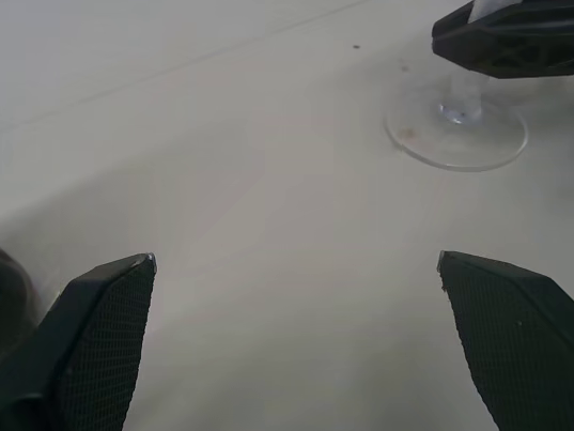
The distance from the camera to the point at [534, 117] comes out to 22.4cm.
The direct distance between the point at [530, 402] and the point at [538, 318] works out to 1.4cm.
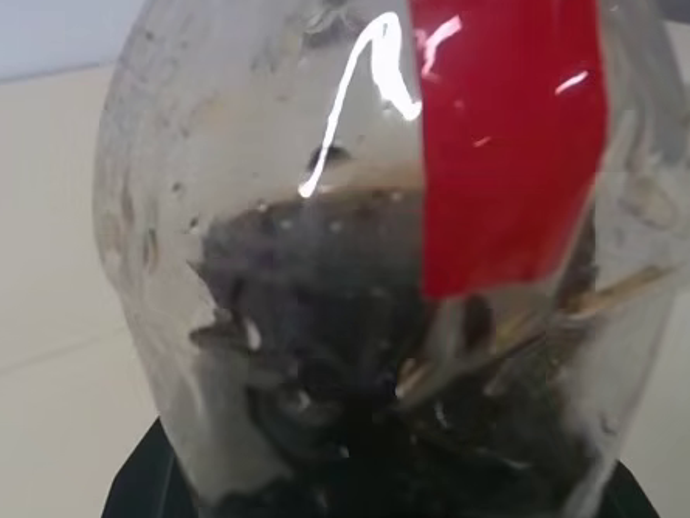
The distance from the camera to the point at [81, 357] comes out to 20.6cm.
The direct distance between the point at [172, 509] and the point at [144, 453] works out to 1.3cm.
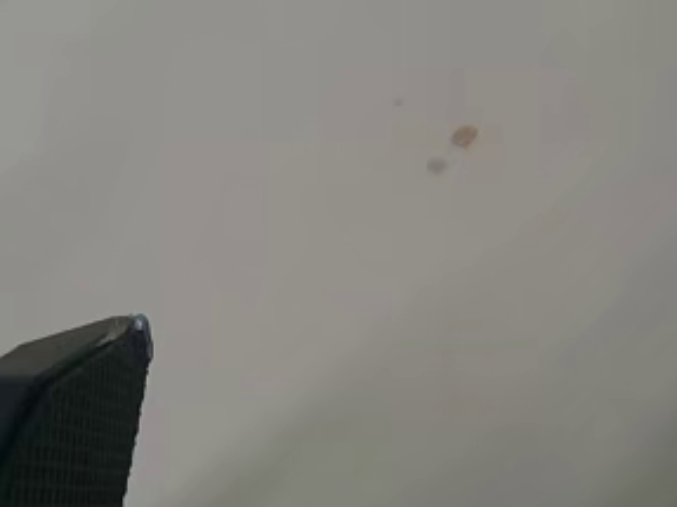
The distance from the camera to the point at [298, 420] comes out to 15.9cm.
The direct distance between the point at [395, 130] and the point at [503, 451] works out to 8.7cm.
